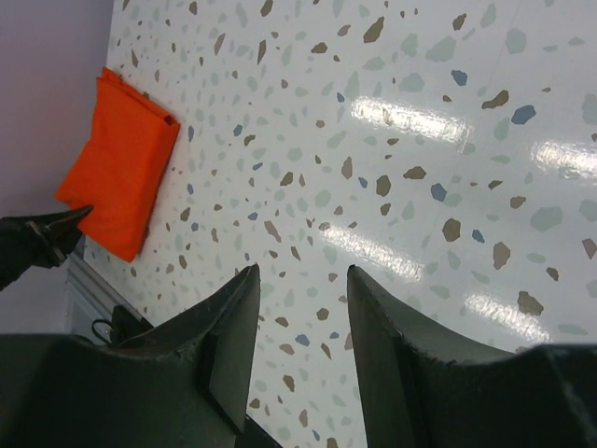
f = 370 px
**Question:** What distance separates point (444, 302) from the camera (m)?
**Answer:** 0.306

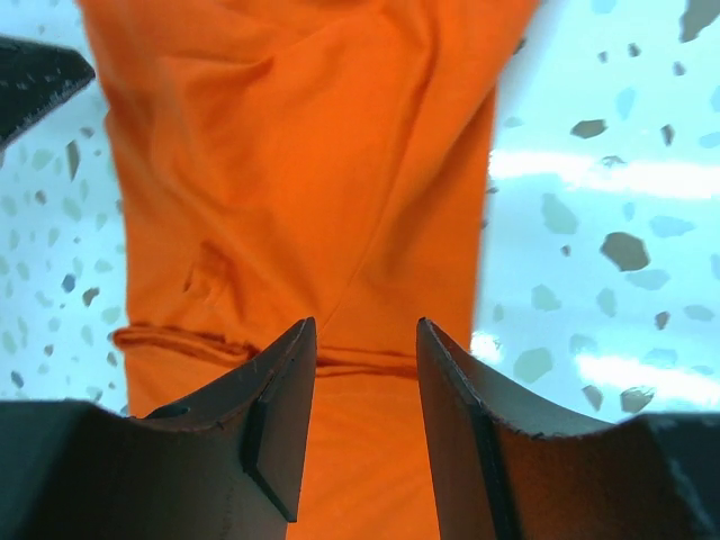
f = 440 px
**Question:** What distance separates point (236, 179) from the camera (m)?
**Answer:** 0.241

